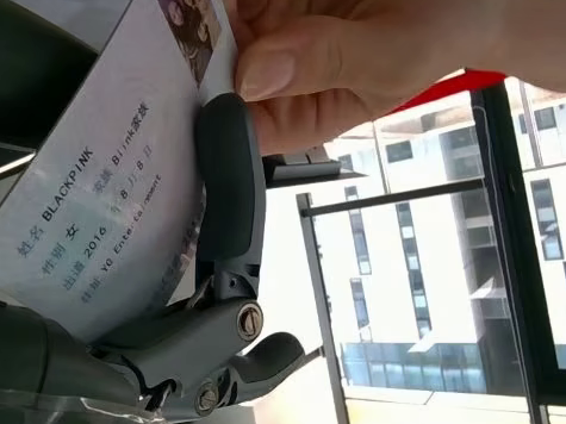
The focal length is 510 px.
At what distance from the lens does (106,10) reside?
2.45m

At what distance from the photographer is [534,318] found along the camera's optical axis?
338.0 centimetres

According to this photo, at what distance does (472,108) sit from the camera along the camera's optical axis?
3.60 m

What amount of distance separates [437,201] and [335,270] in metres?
0.92

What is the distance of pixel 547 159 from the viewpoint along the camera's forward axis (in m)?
3.37

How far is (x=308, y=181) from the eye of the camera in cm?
121.9

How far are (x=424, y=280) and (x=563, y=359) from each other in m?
0.91

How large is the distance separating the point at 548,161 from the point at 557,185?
15.2cm

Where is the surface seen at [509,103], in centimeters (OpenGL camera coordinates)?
(140.5, 68.6, -346.3)

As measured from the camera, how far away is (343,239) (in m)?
4.06

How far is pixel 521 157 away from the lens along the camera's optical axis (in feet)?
11.24

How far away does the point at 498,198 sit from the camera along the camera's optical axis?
339.7 cm

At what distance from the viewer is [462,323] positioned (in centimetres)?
366.7

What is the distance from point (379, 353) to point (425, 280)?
658 millimetres

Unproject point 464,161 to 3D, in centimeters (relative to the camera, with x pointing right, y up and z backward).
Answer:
(119.2, 33.8, -364.3)

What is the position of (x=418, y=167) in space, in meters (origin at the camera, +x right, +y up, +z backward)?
(0.939, 0.314, -3.799)

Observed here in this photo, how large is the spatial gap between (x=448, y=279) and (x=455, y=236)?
0.30 meters

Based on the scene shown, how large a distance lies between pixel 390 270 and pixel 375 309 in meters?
0.31
